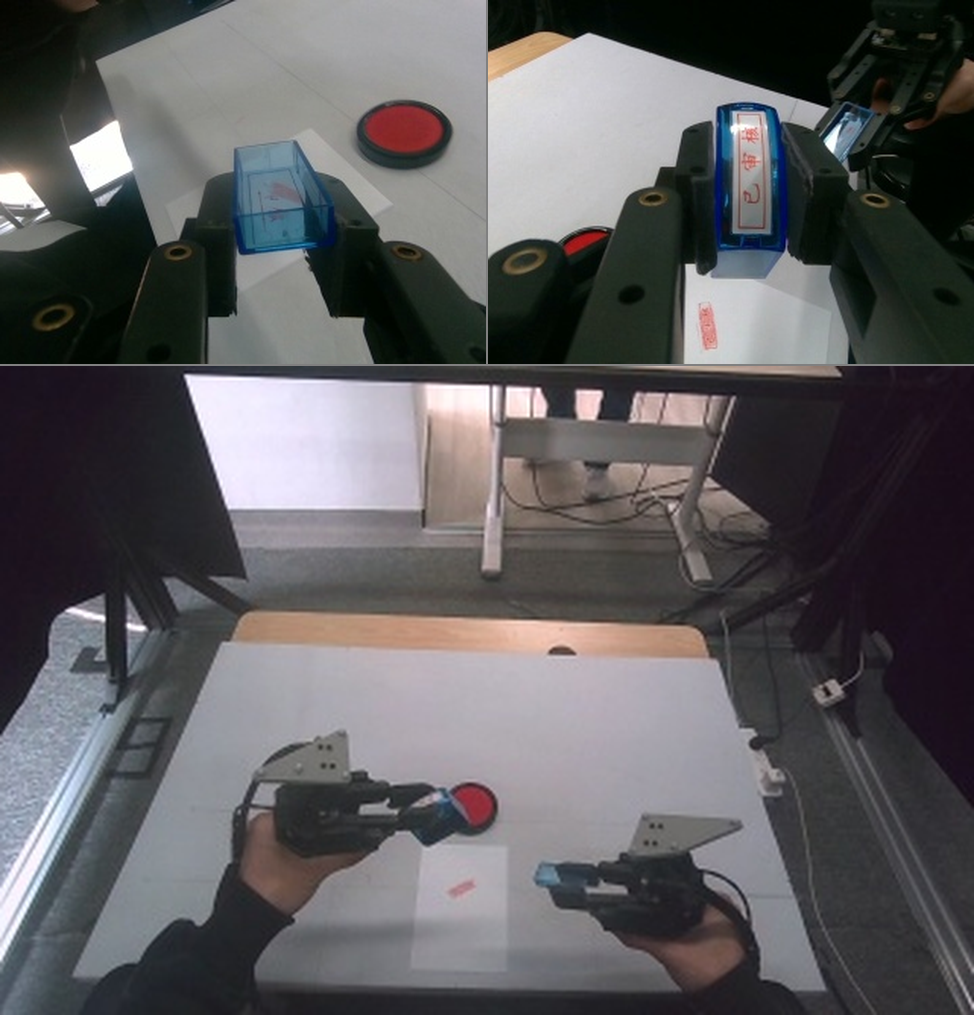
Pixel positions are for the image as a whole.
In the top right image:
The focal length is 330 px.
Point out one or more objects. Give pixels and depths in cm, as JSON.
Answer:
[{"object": "blue stamp", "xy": [749, 189], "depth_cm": 9.4}]

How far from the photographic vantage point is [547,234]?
0.284m

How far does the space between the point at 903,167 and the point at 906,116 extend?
0.698m

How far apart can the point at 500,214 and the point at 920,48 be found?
0.364 metres

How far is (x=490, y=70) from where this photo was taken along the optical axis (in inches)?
19.26

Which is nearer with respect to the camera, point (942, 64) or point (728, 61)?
point (942, 64)

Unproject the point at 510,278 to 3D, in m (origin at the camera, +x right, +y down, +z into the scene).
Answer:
(-0.038, 0.017, 0.055)

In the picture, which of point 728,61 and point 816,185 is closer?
point 816,185

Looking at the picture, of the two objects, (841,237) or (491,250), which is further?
(491,250)

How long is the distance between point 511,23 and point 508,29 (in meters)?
0.039

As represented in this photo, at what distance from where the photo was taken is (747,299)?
0.275 metres

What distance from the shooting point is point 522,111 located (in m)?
0.398

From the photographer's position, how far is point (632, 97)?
0.462 meters

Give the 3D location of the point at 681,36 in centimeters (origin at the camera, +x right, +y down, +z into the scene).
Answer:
(-16.8, -49.2, 111.1)

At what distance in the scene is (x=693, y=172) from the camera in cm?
8.6

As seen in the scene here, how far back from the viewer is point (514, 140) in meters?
0.360

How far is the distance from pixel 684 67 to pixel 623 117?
18.0 cm

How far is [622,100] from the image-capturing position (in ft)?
1.481
